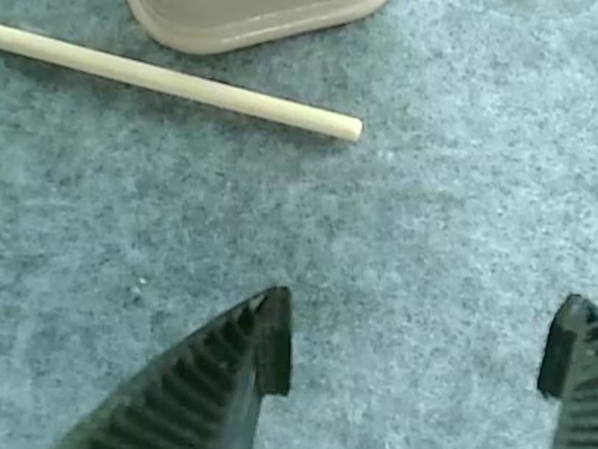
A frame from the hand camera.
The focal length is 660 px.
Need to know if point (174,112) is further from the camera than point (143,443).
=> yes
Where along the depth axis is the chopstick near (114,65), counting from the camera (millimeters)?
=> 162
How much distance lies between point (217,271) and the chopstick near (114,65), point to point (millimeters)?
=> 56
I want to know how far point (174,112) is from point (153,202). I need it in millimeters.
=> 23
